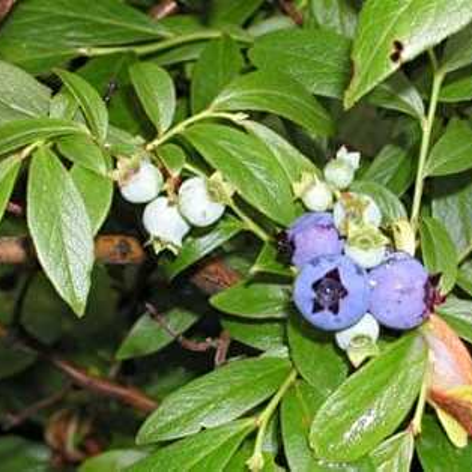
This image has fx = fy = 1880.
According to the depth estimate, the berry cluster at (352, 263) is 28.4 cm from the camera.
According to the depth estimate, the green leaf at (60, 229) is 29.2 cm from the camera.
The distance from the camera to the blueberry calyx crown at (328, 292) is 27.9 cm.
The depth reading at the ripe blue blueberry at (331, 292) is 27.9 cm.
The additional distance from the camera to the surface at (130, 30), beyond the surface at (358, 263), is 8.4 cm.
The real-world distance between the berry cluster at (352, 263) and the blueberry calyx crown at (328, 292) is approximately 0.8 cm.
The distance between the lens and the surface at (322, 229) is 29.0 cm.
